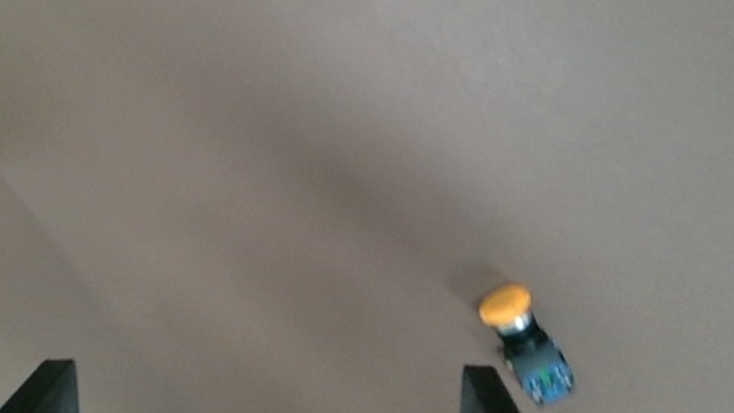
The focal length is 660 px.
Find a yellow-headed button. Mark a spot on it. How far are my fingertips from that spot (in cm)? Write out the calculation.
Where the fingertips would meet: at (275, 381), depth ~ 16.4 cm
Yellow-headed button: at (504, 305), depth ~ 46.5 cm
Forward = object depth - fingertip depth = 46.5 - 16.4 = 30.1 cm
Right of the fingertips ~ 14.3 cm
Down from the fingertips ~ 5.6 cm
Straight-line distance = sqrt(forward**2 + right**2 + down**2) = sqrt(30.1**2 + 14.3**2 + 5.6**2) = 33.8 cm
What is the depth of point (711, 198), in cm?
45.9
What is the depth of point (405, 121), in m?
0.48
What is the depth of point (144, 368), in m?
0.54
